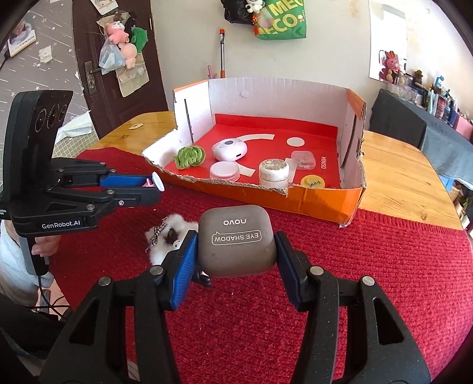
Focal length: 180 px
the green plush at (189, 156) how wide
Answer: 2.8 cm.
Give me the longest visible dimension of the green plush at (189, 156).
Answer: 4.4 cm.
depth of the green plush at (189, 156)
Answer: 24.5 cm.
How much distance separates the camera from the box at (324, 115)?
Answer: 28.2 cm.
